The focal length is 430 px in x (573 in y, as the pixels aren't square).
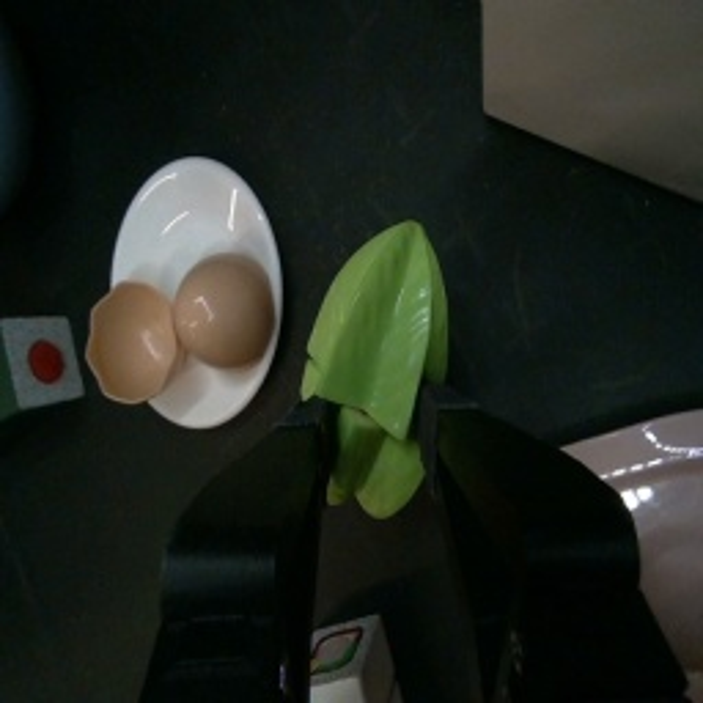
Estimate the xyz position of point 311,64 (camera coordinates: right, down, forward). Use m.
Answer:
(-0.022, -0.109, 0.219)

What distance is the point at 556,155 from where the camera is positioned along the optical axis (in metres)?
0.189

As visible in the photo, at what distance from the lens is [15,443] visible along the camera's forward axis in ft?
0.946

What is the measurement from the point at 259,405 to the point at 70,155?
17.2 centimetres

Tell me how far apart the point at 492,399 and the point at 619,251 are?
0.071 meters

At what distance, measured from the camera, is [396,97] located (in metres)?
0.207

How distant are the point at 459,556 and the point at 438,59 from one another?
6.68 inches

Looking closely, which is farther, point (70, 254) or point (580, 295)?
point (70, 254)

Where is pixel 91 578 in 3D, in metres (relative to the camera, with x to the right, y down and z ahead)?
(-0.166, 0.108, 0.270)

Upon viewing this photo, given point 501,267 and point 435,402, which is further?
point 501,267

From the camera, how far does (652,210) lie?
17.9 centimetres

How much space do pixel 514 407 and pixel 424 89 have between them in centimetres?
11.9

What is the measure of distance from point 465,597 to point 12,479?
319 millimetres

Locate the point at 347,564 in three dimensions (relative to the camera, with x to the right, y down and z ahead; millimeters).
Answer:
(-3, 82, 219)

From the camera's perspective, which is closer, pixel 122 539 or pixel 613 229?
pixel 613 229

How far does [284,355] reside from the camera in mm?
225

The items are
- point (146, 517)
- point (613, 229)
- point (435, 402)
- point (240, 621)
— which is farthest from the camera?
point (146, 517)

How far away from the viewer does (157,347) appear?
212mm

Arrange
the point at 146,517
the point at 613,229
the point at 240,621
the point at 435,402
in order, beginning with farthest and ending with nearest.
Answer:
the point at 146,517
the point at 613,229
the point at 435,402
the point at 240,621

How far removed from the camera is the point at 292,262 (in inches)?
8.79

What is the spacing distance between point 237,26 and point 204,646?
23.6 cm

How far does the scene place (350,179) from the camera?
21.4cm

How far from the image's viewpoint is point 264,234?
214mm
